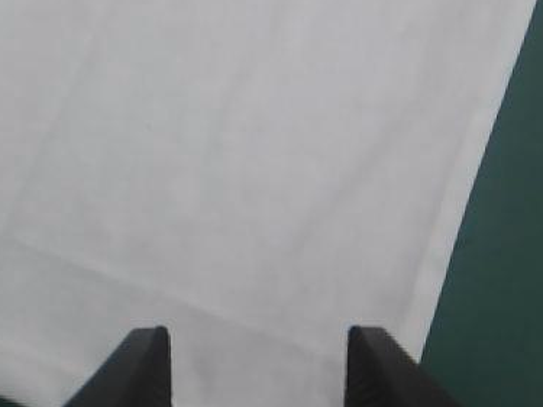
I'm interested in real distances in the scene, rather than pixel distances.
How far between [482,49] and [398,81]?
0.034 meters

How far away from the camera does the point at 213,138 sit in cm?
28.1

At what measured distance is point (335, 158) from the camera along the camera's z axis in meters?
0.272

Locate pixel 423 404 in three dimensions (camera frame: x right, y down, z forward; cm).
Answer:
(1.9, 2.6, 9.3)

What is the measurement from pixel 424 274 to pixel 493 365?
0.038 meters

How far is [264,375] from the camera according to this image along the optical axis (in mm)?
255

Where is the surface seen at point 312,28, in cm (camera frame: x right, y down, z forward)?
(1.6, -7.1, 28.7)

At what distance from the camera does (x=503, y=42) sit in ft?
0.918

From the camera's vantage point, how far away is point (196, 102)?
0.937 feet

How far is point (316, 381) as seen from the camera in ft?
0.825

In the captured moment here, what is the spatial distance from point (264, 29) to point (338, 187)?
0.240 ft

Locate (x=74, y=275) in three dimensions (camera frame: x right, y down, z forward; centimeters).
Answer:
(-7.6, 2.8, 27.3)

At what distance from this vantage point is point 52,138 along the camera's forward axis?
0.287 meters

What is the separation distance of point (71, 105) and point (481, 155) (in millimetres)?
163

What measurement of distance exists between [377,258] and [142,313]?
0.293 ft

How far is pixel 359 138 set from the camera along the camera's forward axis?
0.274m

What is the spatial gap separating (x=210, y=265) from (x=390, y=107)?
0.092 meters

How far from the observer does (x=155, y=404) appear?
0.347ft
